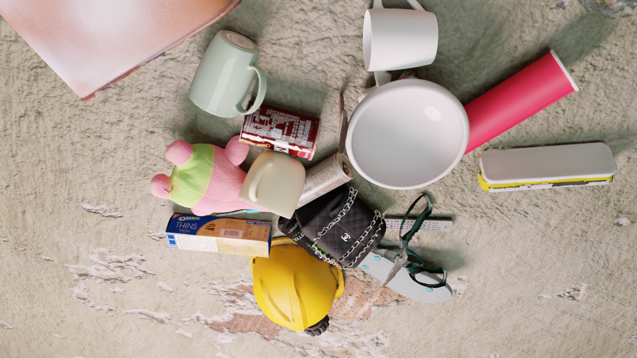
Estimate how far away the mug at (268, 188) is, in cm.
76.1
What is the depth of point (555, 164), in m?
0.735
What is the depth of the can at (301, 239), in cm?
91.6
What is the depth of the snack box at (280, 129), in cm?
73.6
